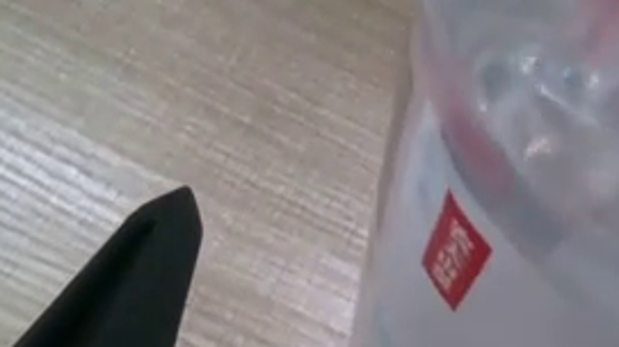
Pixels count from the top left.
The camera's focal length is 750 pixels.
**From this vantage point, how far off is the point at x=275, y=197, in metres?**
about 0.206 m

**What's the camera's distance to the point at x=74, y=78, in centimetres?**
about 22.0 cm

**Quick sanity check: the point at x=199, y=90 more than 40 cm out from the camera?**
no

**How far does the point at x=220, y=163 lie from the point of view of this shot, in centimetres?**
about 21.0 cm

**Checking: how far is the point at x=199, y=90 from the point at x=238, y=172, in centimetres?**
about 2.8 cm

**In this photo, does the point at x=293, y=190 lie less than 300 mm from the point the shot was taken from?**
yes

